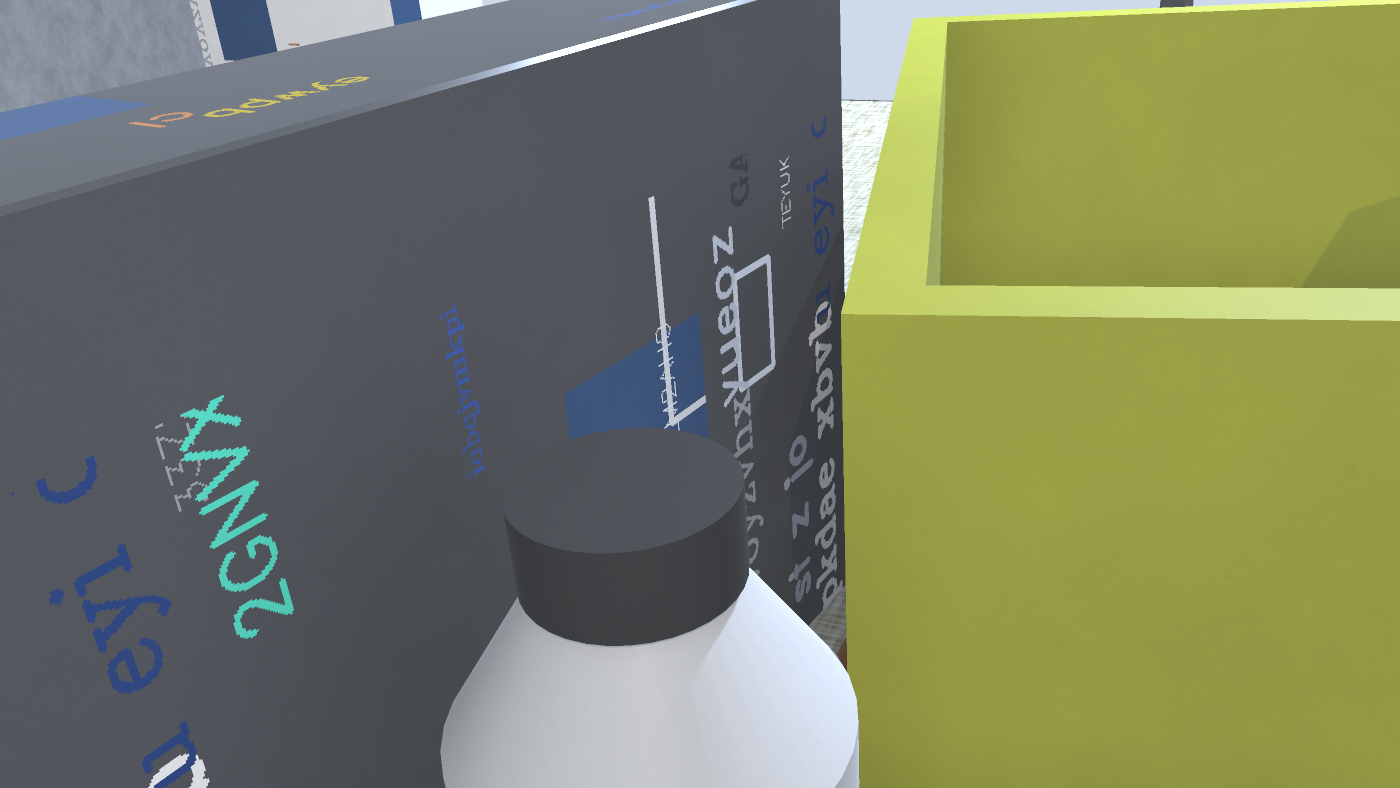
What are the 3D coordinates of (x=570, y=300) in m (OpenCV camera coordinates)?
(-0.022, -0.016, 0.197)

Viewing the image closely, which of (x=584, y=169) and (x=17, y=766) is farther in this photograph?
(x=584, y=169)

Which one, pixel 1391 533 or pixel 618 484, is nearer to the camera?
pixel 618 484

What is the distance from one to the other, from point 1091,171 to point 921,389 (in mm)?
296

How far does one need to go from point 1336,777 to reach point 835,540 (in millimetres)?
132

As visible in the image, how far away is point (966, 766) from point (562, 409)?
10.4cm

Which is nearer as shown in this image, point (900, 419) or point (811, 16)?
point (900, 419)

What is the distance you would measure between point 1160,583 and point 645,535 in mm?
106

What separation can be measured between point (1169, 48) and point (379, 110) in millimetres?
353

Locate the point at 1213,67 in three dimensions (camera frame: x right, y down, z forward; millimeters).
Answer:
(188, -120, 420)

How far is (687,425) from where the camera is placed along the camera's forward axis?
235mm

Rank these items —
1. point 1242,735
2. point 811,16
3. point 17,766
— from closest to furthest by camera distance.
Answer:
1. point 17,766
2. point 1242,735
3. point 811,16

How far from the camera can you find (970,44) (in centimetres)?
43.3

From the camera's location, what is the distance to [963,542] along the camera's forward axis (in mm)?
198

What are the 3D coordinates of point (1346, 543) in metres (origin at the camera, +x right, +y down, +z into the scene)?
(0.104, 0.024, 0.184)

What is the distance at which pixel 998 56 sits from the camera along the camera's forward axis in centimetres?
43.3

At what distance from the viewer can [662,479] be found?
14.2cm

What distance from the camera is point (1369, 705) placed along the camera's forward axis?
0.196m

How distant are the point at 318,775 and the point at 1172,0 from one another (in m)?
2.474

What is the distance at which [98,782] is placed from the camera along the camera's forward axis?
0.141 metres

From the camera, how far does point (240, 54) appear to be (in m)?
0.371

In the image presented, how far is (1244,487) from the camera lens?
0.183 m

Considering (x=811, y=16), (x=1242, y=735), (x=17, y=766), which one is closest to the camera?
(x=17, y=766)
